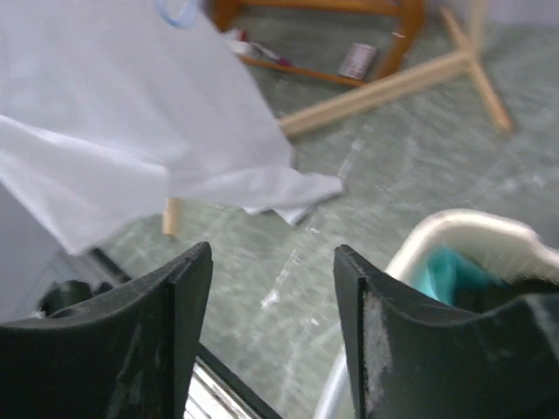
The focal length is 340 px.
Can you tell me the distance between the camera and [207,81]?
549mm

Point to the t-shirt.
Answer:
(113, 131)

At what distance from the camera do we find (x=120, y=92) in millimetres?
413

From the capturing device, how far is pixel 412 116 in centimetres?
56.2

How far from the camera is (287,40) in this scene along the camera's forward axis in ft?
2.484

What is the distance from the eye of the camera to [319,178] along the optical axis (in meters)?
0.586

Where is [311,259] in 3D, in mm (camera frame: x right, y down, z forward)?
(40, 83, 541)

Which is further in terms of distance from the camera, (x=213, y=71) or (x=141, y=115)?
(x=213, y=71)

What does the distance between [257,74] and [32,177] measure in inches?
22.26

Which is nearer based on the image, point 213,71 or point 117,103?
point 117,103

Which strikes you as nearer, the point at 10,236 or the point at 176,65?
the point at 176,65

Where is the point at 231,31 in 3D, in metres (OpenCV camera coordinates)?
(-0.131, -0.416, 0.810)

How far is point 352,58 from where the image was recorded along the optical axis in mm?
631

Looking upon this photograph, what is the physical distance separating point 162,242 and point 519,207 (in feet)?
1.997

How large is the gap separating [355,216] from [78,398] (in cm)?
50.1

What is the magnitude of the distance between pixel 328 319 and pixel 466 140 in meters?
0.336

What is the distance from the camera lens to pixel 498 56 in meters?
0.539

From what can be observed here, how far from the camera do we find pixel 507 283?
35.3 cm
